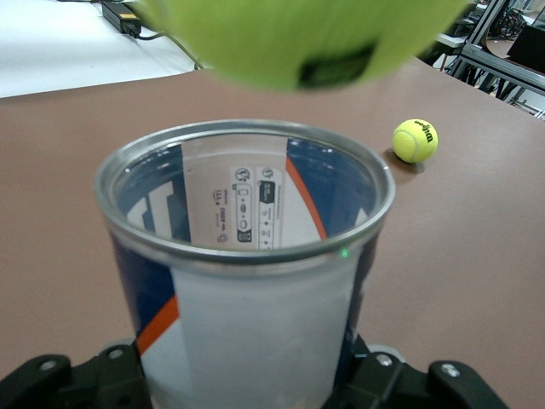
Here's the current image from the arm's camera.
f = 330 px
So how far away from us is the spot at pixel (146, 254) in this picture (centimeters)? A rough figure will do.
8 centimeters
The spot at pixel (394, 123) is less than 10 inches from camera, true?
no
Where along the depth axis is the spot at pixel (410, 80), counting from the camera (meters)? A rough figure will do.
0.84 meters
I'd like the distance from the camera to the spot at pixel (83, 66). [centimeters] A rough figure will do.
55 centimeters
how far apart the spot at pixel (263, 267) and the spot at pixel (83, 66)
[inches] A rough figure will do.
24 inches
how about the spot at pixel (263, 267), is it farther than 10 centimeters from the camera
no
